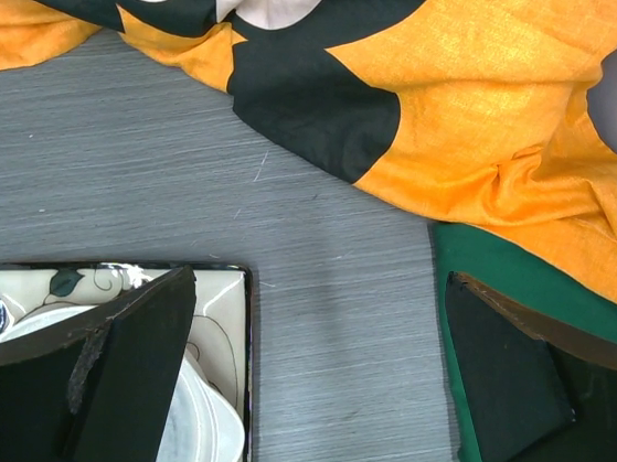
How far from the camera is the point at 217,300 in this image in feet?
1.055

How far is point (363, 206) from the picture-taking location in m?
0.348

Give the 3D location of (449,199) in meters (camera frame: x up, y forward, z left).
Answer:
(0.024, 0.318, -0.106)

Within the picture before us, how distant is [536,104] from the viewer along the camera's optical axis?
26.7cm

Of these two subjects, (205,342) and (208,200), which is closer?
(205,342)

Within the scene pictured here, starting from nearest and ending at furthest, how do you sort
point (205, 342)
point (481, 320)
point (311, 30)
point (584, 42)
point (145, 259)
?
point (481, 320), point (584, 42), point (311, 30), point (205, 342), point (145, 259)

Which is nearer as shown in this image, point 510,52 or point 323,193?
point 510,52

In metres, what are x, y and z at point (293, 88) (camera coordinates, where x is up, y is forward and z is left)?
(0.099, 0.302, 0.011)

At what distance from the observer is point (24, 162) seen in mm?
358

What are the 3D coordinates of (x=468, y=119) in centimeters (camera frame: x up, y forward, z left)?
(7.2, 27.5, -10.4)

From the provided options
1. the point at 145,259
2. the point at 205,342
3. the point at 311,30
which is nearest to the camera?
the point at 311,30

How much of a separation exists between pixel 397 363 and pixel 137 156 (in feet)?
0.872

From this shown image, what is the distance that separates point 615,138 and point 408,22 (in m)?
0.219

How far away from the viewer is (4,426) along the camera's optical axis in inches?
2.55

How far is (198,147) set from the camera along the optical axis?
14.07 inches

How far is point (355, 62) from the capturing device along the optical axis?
26.4cm

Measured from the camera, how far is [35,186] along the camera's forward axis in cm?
35.5

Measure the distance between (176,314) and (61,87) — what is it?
32.3 centimetres

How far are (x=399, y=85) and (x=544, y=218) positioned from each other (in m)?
0.148

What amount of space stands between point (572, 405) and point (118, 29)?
0.351 meters

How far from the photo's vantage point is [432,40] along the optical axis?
24.4cm

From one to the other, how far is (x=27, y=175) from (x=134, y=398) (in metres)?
0.324

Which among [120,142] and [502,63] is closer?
[502,63]
